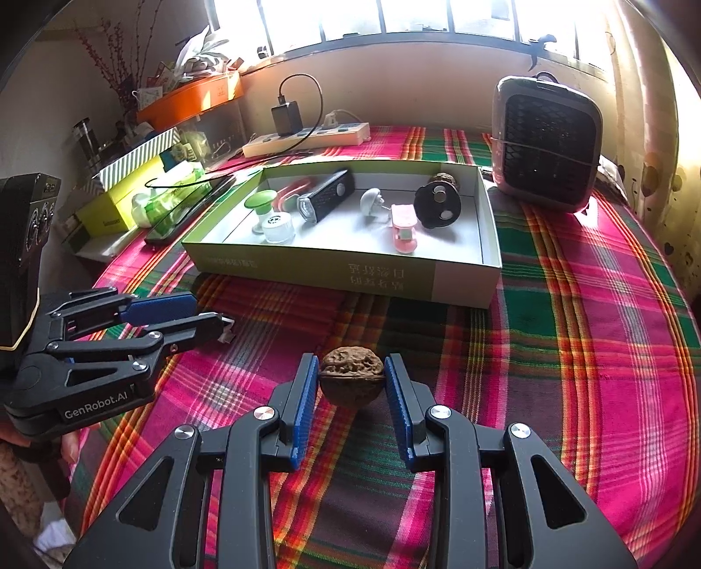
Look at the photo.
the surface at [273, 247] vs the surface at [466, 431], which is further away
the surface at [273, 247]
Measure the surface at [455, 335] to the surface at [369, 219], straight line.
~13.5 cm
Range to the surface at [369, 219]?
~23.6 cm
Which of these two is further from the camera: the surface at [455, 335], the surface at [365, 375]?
the surface at [455, 335]
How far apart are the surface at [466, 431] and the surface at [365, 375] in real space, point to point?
~5.2 cm
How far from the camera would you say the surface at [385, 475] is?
~10.3 cm
